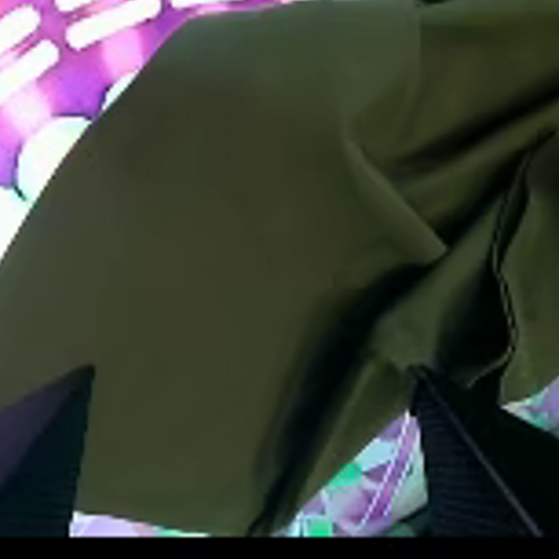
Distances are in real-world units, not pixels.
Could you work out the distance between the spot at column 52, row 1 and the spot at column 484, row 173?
8.7 inches.
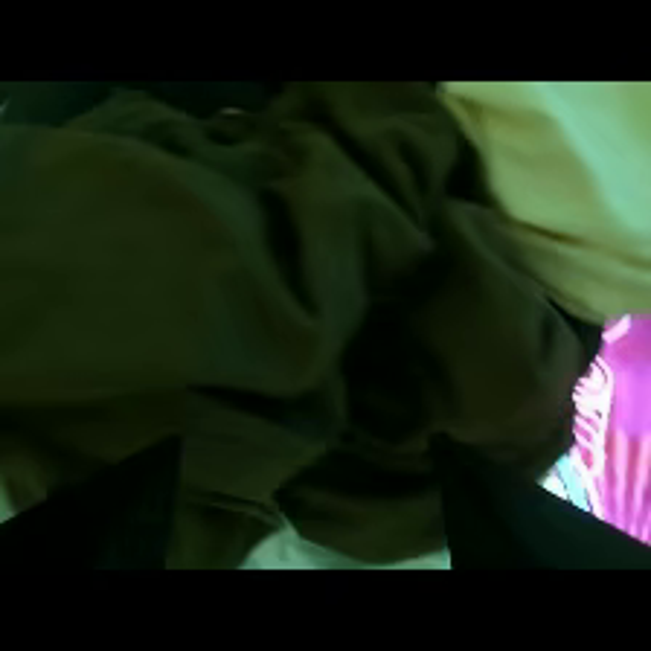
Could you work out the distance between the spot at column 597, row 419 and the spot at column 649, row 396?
1.2 inches.
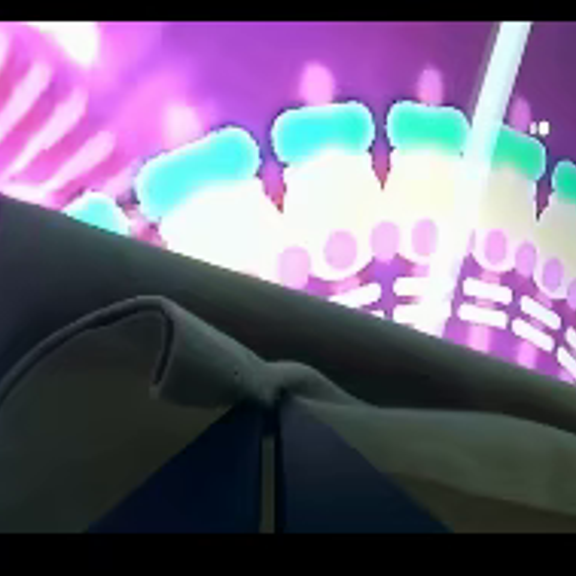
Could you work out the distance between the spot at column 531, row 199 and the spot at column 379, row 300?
4.3 inches.
